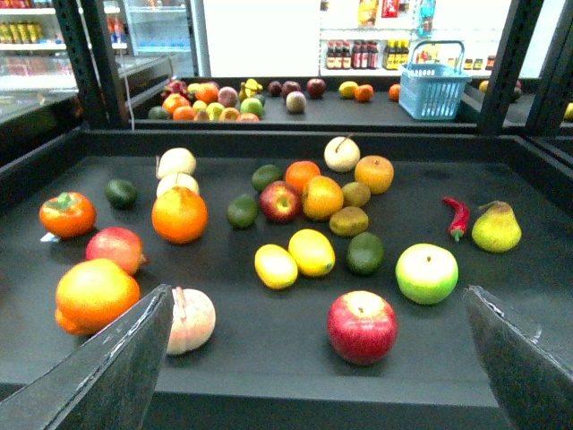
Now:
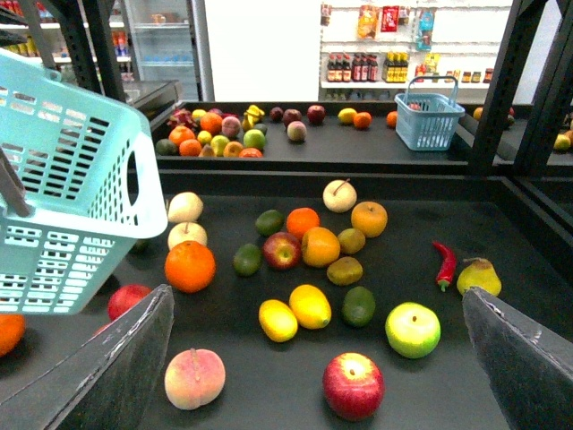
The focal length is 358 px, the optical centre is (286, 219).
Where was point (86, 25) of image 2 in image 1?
[80, 10]
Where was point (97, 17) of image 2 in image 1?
[91, 1]
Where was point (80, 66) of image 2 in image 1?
[75, 52]
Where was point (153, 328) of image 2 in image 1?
on the gripper
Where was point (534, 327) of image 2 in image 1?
on the gripper
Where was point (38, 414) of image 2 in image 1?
on the gripper
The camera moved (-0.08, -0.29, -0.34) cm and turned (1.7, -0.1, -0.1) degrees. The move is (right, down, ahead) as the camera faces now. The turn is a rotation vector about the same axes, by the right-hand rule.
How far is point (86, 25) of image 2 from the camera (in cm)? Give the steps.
Match in image 1: (80, 10)
Lens distortion: small
With the camera's turn undone = (80, 10) rotated by (-1.7, 0.1, 0.1) degrees = (85, 24)
Shift in x = 85 - 86 = -1 px, too small to triangulate
Estimated depth ≈ 93.3 cm
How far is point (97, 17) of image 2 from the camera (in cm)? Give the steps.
Match in image 1: (91, 1)
Lens distortion: small
With the camera's turn undone = (91, 1) rotated by (-1.7, 0.1, 0.1) degrees = (96, 15)
Shift in y = 15 - 17 = -2 px, too small to triangulate
Estimated depth ≈ 88.9 cm
